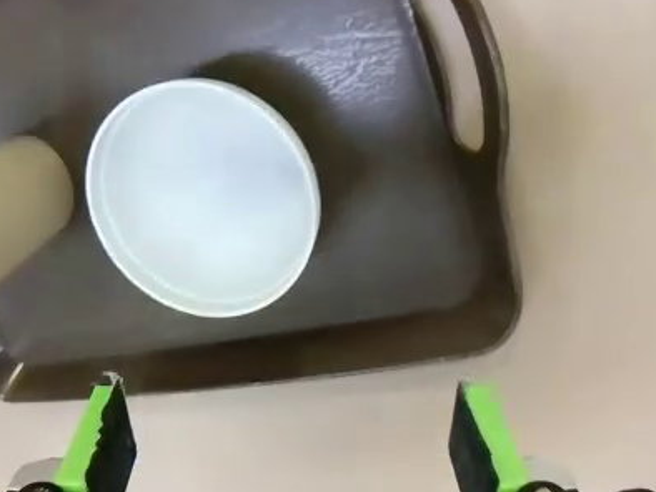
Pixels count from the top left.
Work out how far pixel (173, 281) is from the camera's viewpoint. (in mm) 300 mm
Estimate the distance from the camera to pixel (178, 381). (in mm) 363 mm
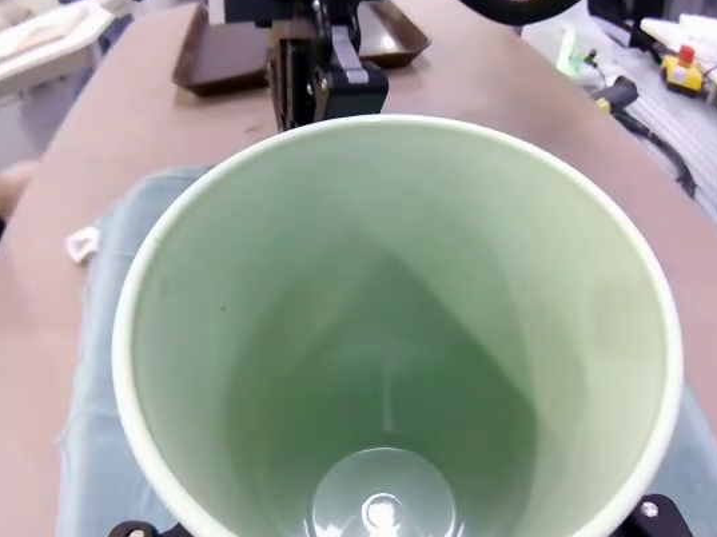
Work out how far pixel (196, 424) is from the camera's viewpoint. (in mm) 95 mm
Estimate the distance from the camera to pixel (443, 40). (in mm) 575 mm
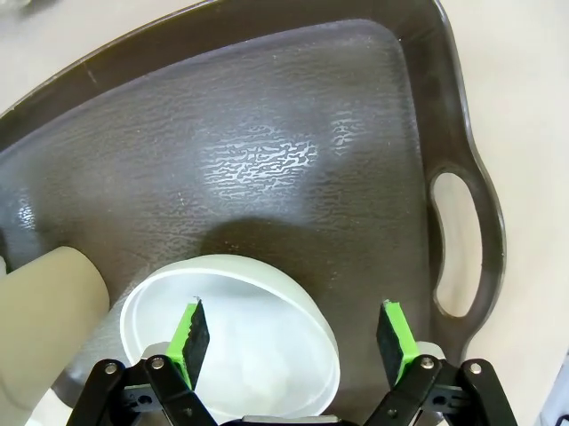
Work out how far pixel (465, 180) is from the camera's viewpoint. (in mm) 135 mm
Estimate the distance from the camera to pixel (484, 114). (in mm) 142 mm
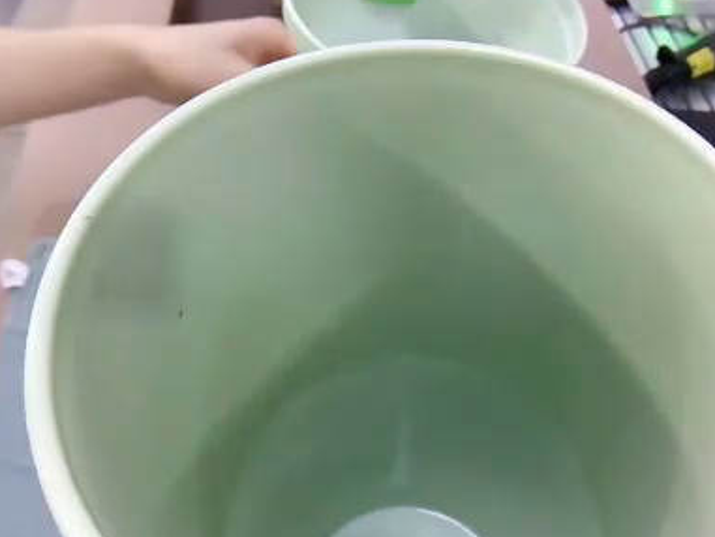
Work out how far pixel (278, 513) is from the camera's viewpoint. (in mm) 157 mm
Estimate the distance from the camera to pixel (481, 164). (in mm) 122 mm
